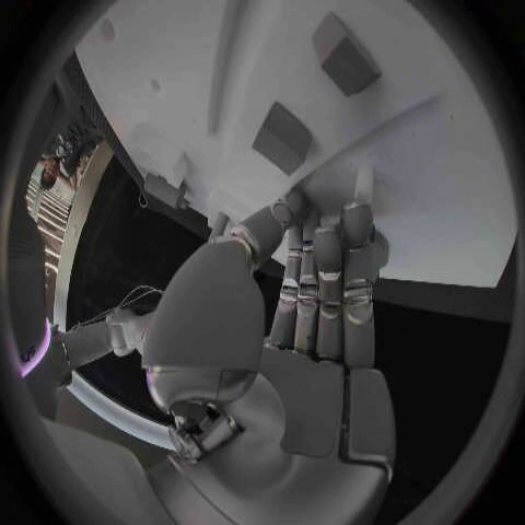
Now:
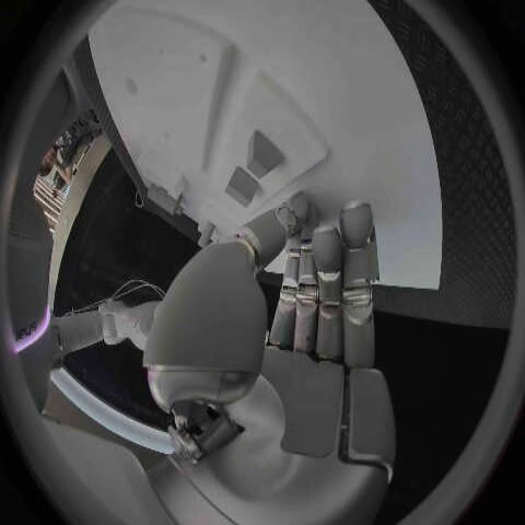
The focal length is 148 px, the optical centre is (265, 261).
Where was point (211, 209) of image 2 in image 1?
[222, 195]
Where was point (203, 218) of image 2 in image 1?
[213, 208]
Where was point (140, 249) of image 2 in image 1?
[150, 252]
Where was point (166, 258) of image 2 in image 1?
[177, 258]
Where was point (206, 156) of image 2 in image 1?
[212, 111]
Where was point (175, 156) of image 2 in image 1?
[170, 125]
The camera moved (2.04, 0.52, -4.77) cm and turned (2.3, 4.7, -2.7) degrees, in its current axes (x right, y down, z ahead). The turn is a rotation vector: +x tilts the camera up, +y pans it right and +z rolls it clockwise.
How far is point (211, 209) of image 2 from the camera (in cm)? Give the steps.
Same point in image 1: (222, 195)
Lens distortion: too large to triangulate
Estimated depth ~ 19.7 cm
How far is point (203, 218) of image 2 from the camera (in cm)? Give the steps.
Same point in image 1: (213, 208)
Lens distortion: too large to triangulate
Estimated depth ~ 22.4 cm
